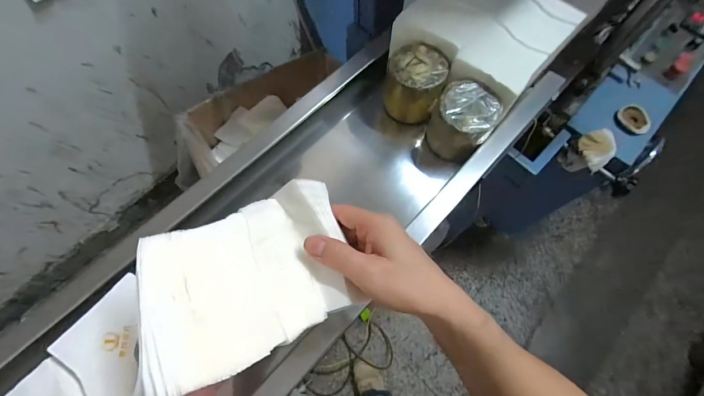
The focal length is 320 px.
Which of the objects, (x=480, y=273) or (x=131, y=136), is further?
(x=480, y=273)

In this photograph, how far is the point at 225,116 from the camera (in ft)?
2.80

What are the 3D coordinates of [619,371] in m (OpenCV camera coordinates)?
(1.007, 0.652, 1.198)

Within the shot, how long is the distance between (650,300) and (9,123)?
214.9cm

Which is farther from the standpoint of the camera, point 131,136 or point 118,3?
point 131,136

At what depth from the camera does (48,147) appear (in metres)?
1.02

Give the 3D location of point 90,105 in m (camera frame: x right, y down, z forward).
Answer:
(-0.846, -0.300, 1.030)

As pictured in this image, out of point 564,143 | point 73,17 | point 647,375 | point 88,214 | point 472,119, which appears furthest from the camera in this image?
point 88,214

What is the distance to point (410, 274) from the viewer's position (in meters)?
0.25

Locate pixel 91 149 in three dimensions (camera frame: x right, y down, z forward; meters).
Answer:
(-0.923, -0.172, 1.129)

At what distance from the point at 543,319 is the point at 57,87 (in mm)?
1906

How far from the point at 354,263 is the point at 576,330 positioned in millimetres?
1513

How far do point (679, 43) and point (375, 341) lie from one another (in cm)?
133.1

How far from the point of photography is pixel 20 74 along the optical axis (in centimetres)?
85.9

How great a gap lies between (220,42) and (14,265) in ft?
3.74

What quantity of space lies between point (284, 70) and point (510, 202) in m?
1.05

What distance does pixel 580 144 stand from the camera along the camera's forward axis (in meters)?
0.71

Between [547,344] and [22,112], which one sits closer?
[22,112]

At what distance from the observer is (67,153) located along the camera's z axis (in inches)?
42.28

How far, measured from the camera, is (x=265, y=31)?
4.352ft

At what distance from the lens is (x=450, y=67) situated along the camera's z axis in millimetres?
502

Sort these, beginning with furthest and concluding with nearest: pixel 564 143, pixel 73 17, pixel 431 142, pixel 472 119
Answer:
pixel 73 17, pixel 564 143, pixel 431 142, pixel 472 119

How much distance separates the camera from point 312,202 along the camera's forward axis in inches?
10.83
